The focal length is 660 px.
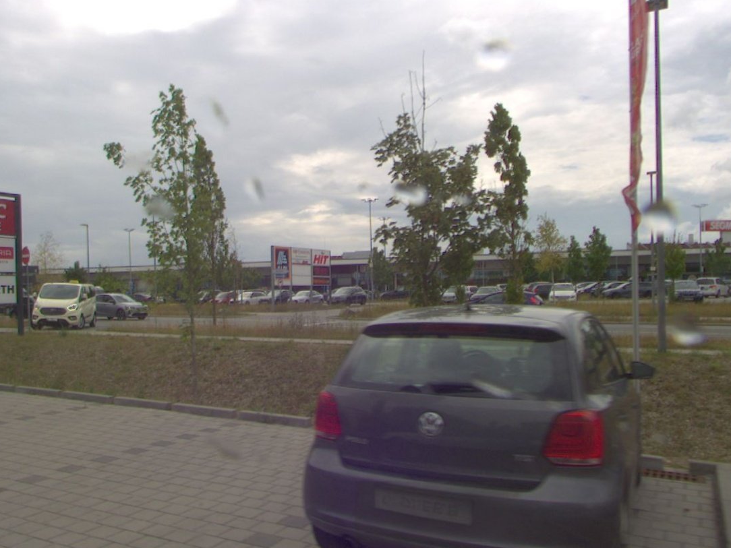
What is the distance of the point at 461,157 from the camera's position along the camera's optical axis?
39.5ft

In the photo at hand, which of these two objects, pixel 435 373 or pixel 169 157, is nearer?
pixel 435 373

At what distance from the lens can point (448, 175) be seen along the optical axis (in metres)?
12.1

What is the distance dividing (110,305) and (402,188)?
27.9 metres

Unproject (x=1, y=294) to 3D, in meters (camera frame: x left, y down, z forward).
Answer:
(11.41, 0.63, 19.71)

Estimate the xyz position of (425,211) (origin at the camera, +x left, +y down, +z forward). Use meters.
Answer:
(-0.87, -0.88, 9.97)

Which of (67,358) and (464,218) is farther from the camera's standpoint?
(67,358)

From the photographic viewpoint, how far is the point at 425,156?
1049 centimetres

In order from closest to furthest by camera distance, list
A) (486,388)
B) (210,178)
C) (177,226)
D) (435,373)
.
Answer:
(486,388)
(435,373)
(177,226)
(210,178)

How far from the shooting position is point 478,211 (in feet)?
34.6

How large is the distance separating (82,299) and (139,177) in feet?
52.3

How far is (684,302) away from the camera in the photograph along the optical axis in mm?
42579

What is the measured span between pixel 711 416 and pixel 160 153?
11.7 m

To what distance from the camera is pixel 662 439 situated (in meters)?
11.9

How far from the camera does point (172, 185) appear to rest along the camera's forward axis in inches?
511

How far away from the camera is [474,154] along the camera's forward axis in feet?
39.5

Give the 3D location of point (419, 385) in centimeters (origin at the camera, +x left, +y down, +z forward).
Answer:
(-29, 60, 373)

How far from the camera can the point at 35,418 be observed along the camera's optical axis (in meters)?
7.85

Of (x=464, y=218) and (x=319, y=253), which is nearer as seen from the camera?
(x=464, y=218)

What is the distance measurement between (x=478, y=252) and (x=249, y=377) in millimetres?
7162

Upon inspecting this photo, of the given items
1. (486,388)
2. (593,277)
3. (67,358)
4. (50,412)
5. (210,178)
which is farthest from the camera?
(593,277)

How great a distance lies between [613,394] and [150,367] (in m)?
15.2

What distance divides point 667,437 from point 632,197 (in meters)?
4.44
